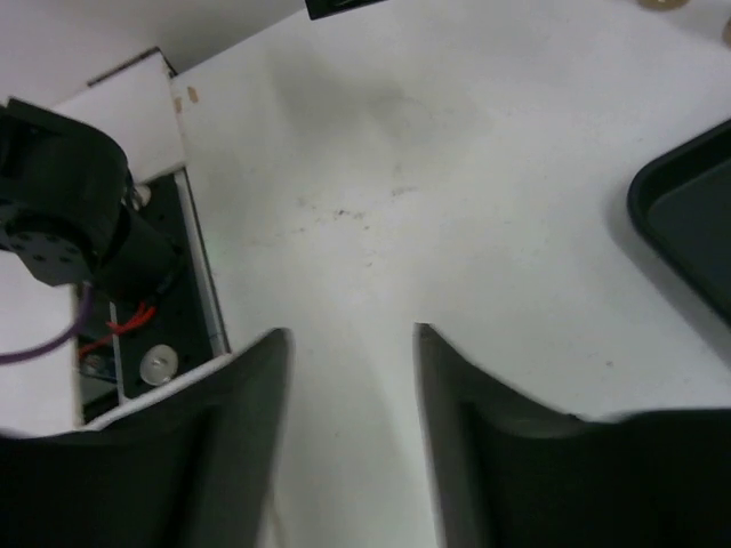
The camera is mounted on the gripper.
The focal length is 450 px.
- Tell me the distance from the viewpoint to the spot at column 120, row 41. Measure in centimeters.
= 49.8
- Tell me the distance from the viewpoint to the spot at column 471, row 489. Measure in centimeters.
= 7.0
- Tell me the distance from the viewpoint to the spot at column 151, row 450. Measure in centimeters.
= 5.6
